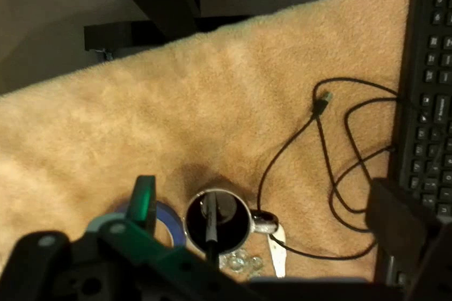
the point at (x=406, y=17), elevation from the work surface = 0 inches.
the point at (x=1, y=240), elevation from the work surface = 0 inches.
